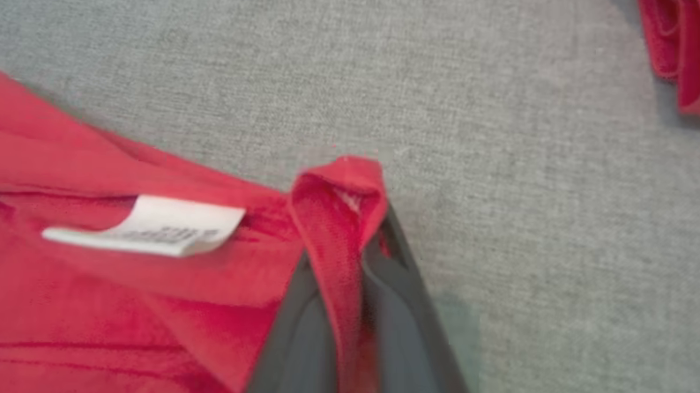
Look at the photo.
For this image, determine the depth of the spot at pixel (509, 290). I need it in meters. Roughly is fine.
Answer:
0.11 m
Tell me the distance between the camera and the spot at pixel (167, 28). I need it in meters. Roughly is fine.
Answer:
0.15 m
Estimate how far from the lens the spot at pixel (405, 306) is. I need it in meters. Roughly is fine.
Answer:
0.07 m
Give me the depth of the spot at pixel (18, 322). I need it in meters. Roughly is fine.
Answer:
0.13 m
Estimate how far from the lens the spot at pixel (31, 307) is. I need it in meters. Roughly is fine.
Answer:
0.13 m
